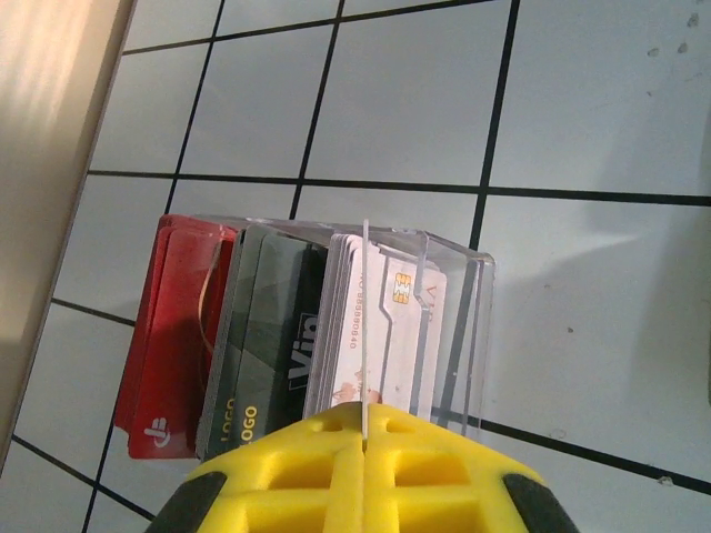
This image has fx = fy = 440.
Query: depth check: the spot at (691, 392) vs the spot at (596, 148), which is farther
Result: spot at (596, 148)
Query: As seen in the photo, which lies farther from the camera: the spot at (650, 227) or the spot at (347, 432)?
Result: spot at (650, 227)
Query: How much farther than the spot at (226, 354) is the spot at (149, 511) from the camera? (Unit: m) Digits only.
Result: 0.086
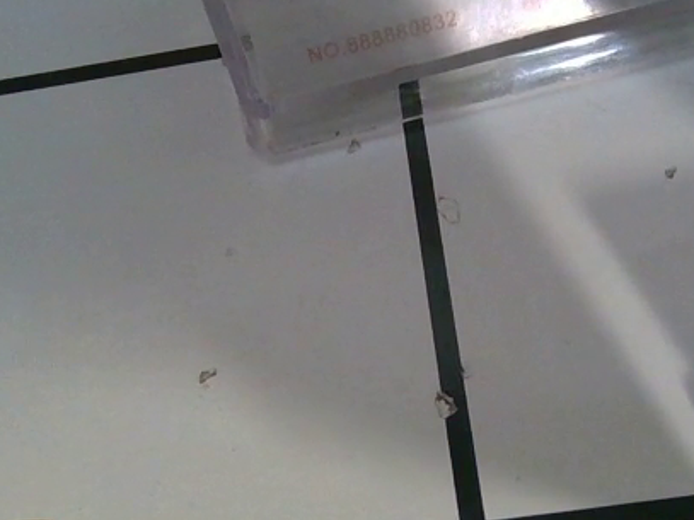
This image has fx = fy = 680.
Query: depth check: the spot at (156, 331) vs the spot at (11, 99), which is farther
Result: spot at (11, 99)
